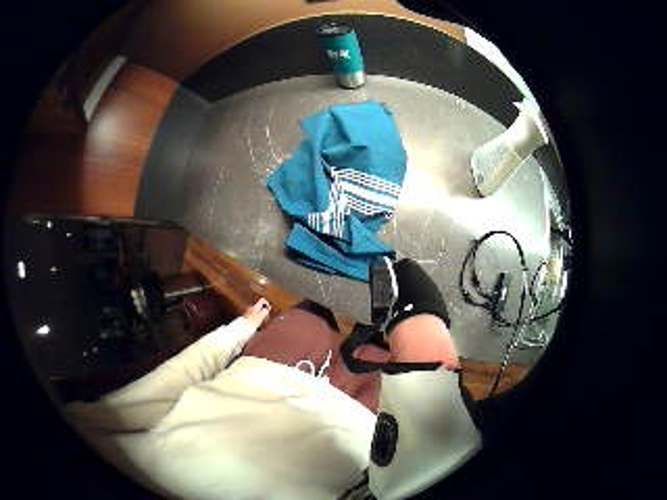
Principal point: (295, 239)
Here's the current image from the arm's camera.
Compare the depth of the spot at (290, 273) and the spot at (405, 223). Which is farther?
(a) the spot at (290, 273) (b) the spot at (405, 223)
(a)
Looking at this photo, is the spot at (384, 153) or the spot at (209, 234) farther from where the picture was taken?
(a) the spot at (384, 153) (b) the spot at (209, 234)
(b)
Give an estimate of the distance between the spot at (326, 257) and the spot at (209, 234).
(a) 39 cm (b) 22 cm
(a)
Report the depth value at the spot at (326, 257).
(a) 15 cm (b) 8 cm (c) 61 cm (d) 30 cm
(d)
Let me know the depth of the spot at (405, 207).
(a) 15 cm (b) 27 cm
(b)
